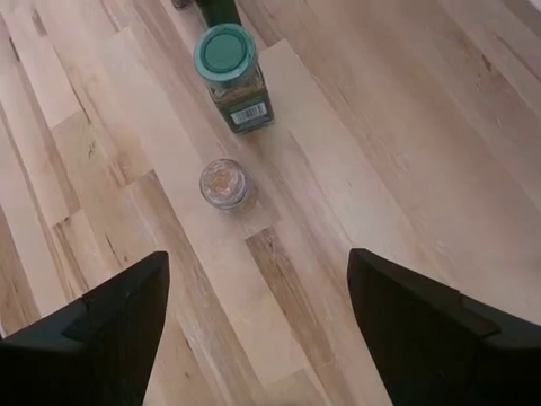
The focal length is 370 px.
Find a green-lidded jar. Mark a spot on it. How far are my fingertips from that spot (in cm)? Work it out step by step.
Where the fingertips would meet: at (262, 266), depth ~ 10.9 cm
Green-lidded jar: at (225, 51), depth ~ 25.6 cm
Forward = object depth - fingertip depth = 25.6 - 10.9 = 14.7 cm
Right of the fingertips ~ -1.1 cm
Down from the fingertips ~ -12.5 cm
Straight-line distance = sqrt(forward**2 + right**2 + down**2) = sqrt(14.7**2 + (-1.1)**2 + (-12.5)**2) = 19.3 cm
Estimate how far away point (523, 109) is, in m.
0.305
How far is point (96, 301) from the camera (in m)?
0.072
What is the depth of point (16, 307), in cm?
38.5
